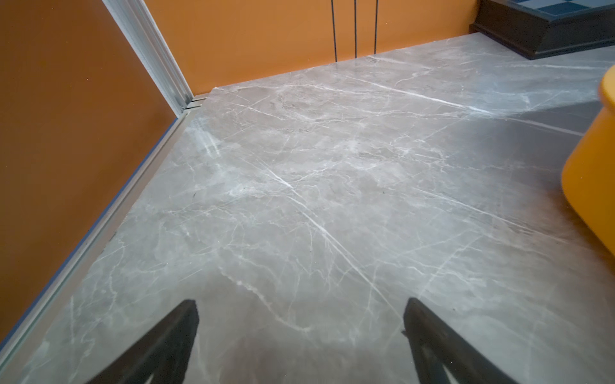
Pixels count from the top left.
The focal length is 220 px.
Ranking pixel (x=243, y=36) and pixel (x=106, y=311) by depth, the farther comes out as pixel (x=243, y=36).
The depth at pixel (x=68, y=272) is 8.0 inches.
Pixel (x=58, y=339) is at a depth of 6.2 inches.
From the lens, pixel (x=437, y=245) is about 5.7 inches away.
